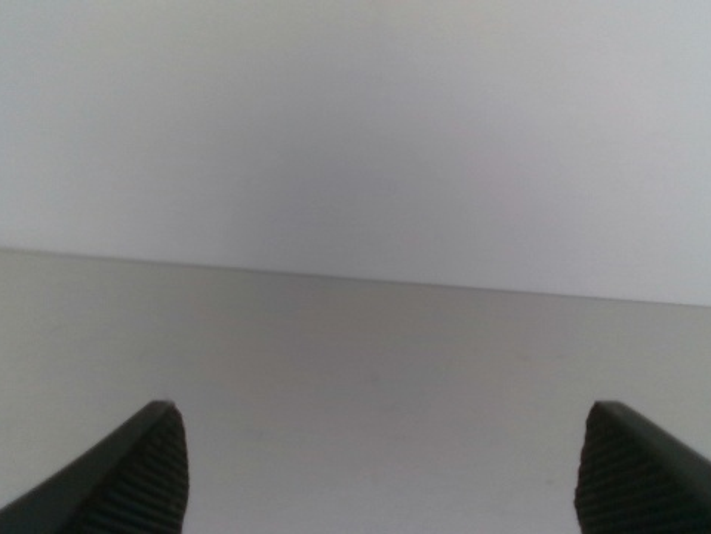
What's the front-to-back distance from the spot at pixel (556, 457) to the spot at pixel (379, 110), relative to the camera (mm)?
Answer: about 86 millimetres
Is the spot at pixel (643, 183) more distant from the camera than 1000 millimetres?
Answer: nope
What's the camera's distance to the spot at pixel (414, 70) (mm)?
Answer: about 555 millimetres
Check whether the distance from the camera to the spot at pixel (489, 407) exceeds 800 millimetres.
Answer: nope
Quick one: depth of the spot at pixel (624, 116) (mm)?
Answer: about 550 millimetres
